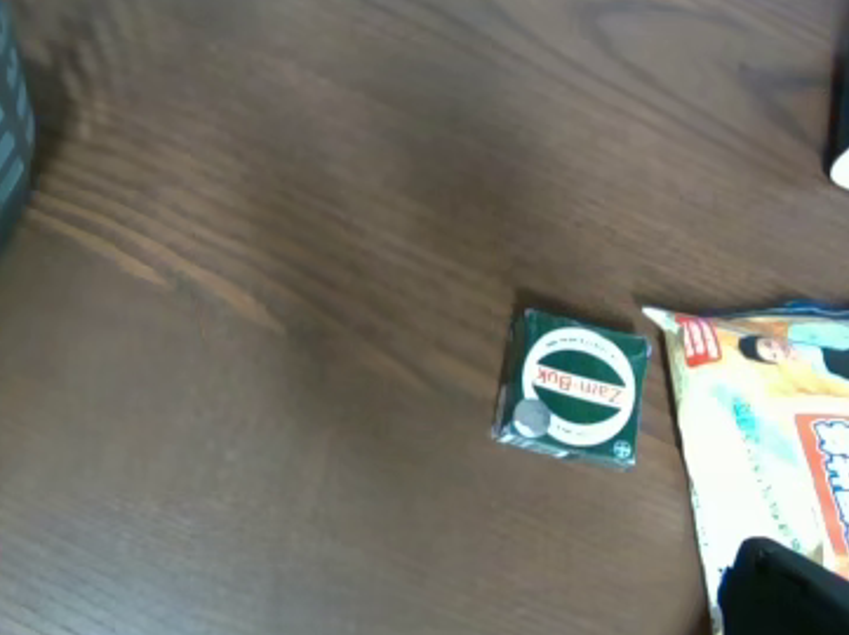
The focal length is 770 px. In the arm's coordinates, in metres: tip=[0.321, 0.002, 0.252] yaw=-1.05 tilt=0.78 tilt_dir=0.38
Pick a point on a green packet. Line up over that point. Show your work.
Green packet: pixel (572, 370)
Where the gripper would land: (259, 567)
Offset right in the image ≈ 0.141 m
Offset up in the image ≈ 0.090 m
Image right, in the arm's axes = (cos(yaw), sin(yaw)) = (cos(-1.05), sin(-1.05)) = (0.498, -0.867)
Image up, in the arm's axes = (-sin(yaw), cos(yaw)) = (0.867, 0.498)
Move = offset right × image right + offset up × image up = 0.141 × (0.498, -0.867) + 0.090 × (0.867, 0.498) = (0.148, -0.077) m
Target = tip + move = (0.321, 0.002) + (0.148, -0.077) = (0.469, -0.075) m
Distance to move = √(0.148² + (-0.077)²) = 0.167 m
Lined up before the move (within 0.02 m)? 0.167 ≥ 0.02, so no
